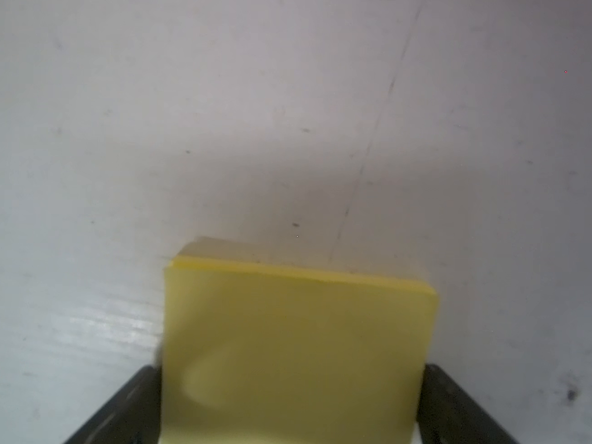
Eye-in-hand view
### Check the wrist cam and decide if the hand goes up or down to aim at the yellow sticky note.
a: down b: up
b

